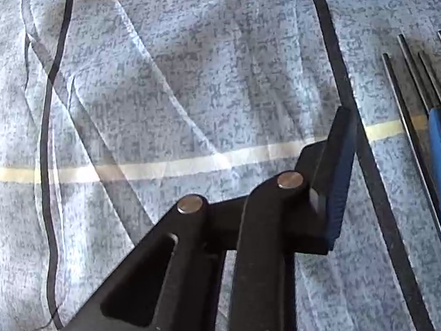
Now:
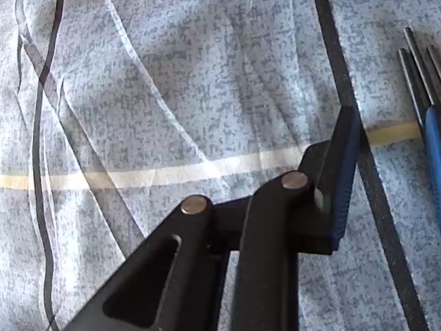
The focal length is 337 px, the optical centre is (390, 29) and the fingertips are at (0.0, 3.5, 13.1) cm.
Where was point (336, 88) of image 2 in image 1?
[337, 88]
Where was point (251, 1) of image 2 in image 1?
[257, 9]
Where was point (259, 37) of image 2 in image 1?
[266, 41]
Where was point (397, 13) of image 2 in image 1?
[391, 22]
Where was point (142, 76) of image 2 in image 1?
[155, 74]
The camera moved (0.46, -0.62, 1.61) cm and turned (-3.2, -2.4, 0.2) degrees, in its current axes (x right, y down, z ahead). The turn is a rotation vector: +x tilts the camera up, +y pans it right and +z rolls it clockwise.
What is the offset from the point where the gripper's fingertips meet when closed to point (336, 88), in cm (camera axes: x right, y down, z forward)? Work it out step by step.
Match in image 1: (337, 88)
Lens distortion: small
Corrected for the turn = (337, 88) rotated by (3.2, 2.4, -0.2) degrees = (352, 69)
Disparity in y = 69 - 88 = -19 px
Pixels from centre = 69 - 29 = 40 px
Depth = (focal length · move down - pixels from centre · move ahead) / disparity = (337 · (-0.62) - 40 · 1.61) / (-19) = (-208.94 - 64.4) / (-19) = -273.34 / (-19) = 14.4 cm
Right of the camera = (x - centre x) · depth / focal length = (336 - 390) · 14.4 / 337 = -2.3 cm
Down from the camera = (y - centre y) · depth / focal length = (88 - 29) · 14.4 / 337 = 2.5 cm
From the fingertips = (right, down, depth) - fingertips = (-2.3, 2.5, 14.4) - (0.0, 3.5, 13.1) = (-2.3, -1.0, 1.3) cm
If I closed now, would that point be between the fingertips? no
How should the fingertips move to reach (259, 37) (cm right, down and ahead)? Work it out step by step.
Match in image 1: (266, 41)
Lens distortion: small
Corrected for the turn = (266, 41) rotated by (3.2, 2.4, -0.2) degrees = (282, 23)
Disparity in x = 282 - 259 = 23 px
Pixels from centre = 282 - 390 = -108 px
Depth = (focal length · move right - pixels from centre · move ahead) / disparity = (337 · 0.46 - (-108) · 1.61) / 23 = (155.02 - (-173.88)) / 23 = 328.9 / 23 = 14.3 cm
Right of the camera ≈ -5.8 cm
Down from the camera ≈ 0.4 cm
From the fingertips = (right, down, depth) - fingertips = (-5.8, 0.4, 14.3) - (0.0, 3.5, 13.1) = (-5.8, -3.1, 1.2) cm
If I closed now, would that point be between the fingertips? no
